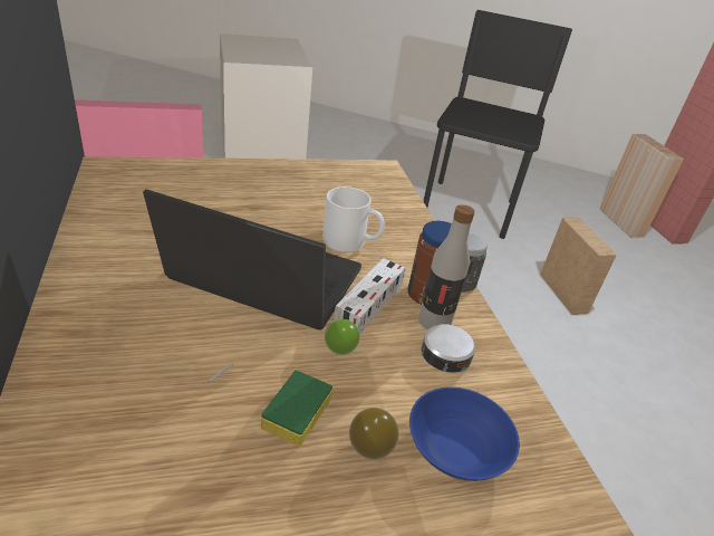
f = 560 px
Comparing the ball @ 374,433 with the point at 584,411, the nearer to the camera is the ball @ 374,433.
Comparing the can @ 447,348 with the sponge @ 296,408, the nearer to the camera is the sponge.
Comparing the point at 452,446 with the point at 416,275, the nearer to the camera is the point at 452,446.
Comparing the point at 569,504 with the point at 372,189, the nearer to the camera is the point at 569,504.
Comparing the point at 174,155 with the point at 454,341, the nearer to the camera is the point at 454,341.
A straight line from the ball @ 374,433 to the point at 174,155 would be 230 centimetres long.
Straight-line distance, the point at 452,446 to the can @ 447,348: 16 centimetres.
